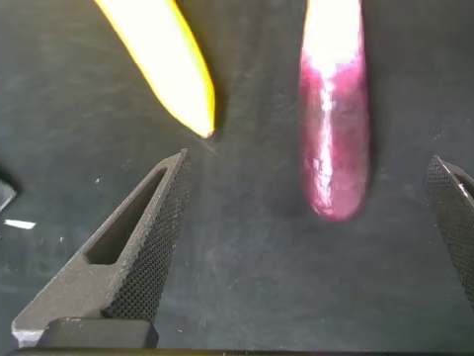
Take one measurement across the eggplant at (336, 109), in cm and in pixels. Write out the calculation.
Physical size ~ 3.7 cm
Edges: (300, 111), (366, 109)
Size in pixels = sqrt((366 - 300)**2 + (111 - 109)**2) = 66 px
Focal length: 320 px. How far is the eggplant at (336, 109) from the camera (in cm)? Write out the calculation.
Distance = focal length * physical size / size in pixels = 320 * 3.7 / 66 = 17.9 cm
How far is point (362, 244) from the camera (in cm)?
24.7
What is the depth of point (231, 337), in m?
0.278
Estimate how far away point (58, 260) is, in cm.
25.3
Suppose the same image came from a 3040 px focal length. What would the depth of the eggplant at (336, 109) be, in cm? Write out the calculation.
Distance = focal length * physical size / size in pixels = 3040 * 3.7 / 66 = 170.4 cm
